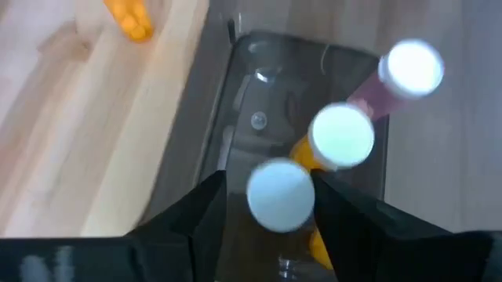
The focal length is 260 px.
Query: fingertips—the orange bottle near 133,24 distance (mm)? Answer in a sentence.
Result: The orange bottle near 133,24 sits 152 mm from the gripper's fingertips.
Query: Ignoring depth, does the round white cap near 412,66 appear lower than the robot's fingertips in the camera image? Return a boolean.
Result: False.
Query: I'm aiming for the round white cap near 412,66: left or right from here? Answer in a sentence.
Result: To reach the round white cap near 412,66, the hand has to go right.
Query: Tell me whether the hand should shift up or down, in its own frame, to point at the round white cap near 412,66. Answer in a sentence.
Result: To aim directly at the round white cap near 412,66, the end effector must shift, in its own frame, up.
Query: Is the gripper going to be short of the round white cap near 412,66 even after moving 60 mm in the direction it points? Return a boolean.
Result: false
